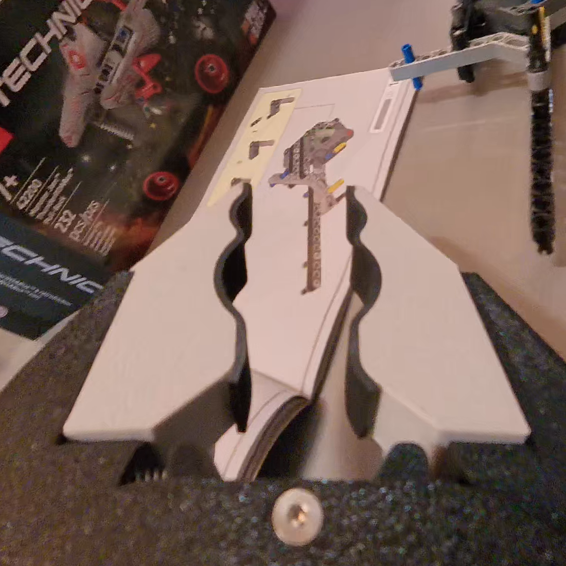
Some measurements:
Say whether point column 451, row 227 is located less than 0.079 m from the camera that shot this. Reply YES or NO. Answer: NO
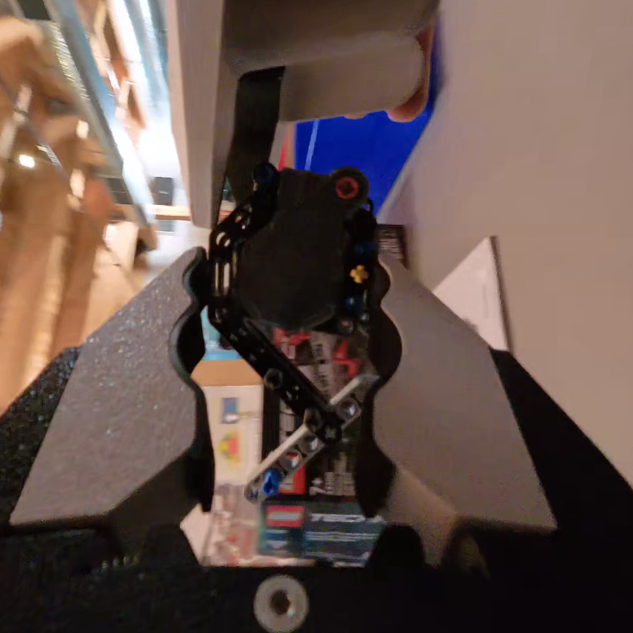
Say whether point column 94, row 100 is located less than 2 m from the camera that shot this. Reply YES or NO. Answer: NO
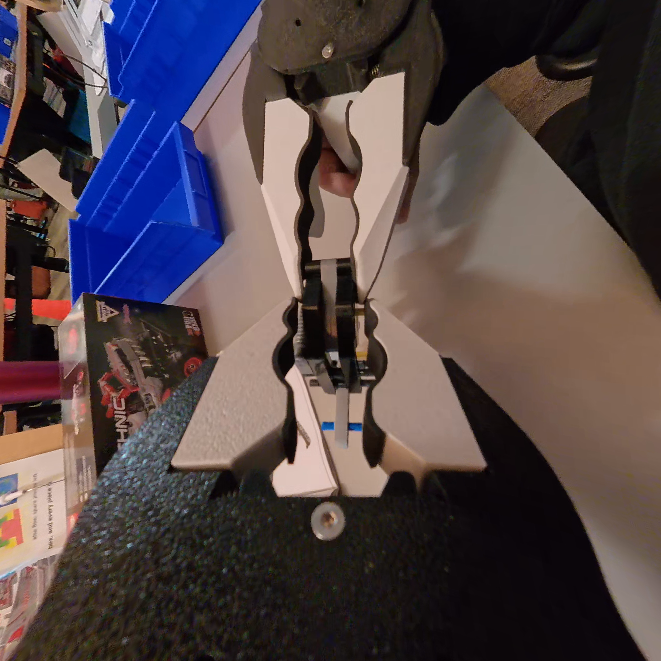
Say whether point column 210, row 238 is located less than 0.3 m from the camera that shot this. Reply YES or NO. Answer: NO
